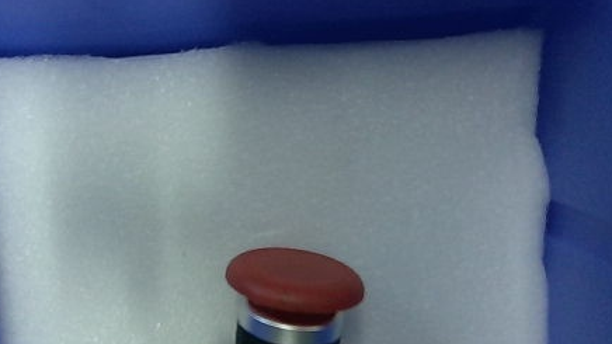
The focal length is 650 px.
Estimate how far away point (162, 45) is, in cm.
19.1
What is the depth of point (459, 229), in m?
0.192
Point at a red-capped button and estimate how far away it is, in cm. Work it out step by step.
Position in the image: (291, 285)
Endpoints: (227, 276), (363, 296)
Apparent size = √((363 − 227)² + (296 − 276)²) = 137 px
Actual size ≈ 3.5 cm
Distance from the camera = focal length × actual size / apparent size = 650 × 3.5 / 137 = 16.6 cm
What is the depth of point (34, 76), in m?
0.189
